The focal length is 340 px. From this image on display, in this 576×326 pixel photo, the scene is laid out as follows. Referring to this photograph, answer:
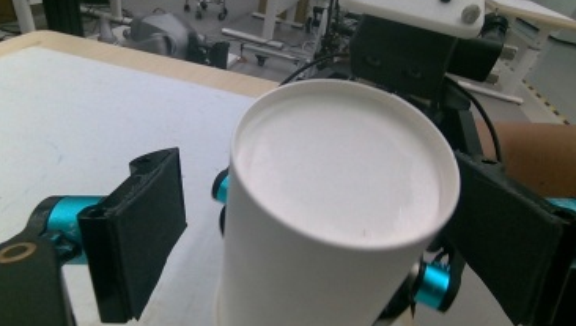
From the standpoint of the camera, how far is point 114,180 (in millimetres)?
294

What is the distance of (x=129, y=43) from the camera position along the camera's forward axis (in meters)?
1.89

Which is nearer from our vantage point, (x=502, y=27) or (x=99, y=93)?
(x=502, y=27)

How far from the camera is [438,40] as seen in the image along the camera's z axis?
0.450 ft

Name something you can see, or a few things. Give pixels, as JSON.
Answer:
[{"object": "cup", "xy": [340, 172]}]

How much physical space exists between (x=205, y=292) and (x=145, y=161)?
0.520ft

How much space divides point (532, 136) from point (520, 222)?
0.702ft

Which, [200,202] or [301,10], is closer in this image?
[200,202]

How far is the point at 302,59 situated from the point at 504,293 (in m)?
2.39

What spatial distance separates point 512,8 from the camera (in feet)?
7.86

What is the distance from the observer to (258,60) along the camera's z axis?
2328 millimetres

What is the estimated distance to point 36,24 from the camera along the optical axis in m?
1.95

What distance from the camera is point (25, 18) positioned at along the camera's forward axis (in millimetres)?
1774

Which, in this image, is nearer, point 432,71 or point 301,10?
point 432,71

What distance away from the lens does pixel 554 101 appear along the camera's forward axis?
8.990 feet

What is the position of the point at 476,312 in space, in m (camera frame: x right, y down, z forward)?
(0.536, 0.427, 0.976)

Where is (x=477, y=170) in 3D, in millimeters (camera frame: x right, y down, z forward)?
(46, 2, 84)

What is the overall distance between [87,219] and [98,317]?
0.17m
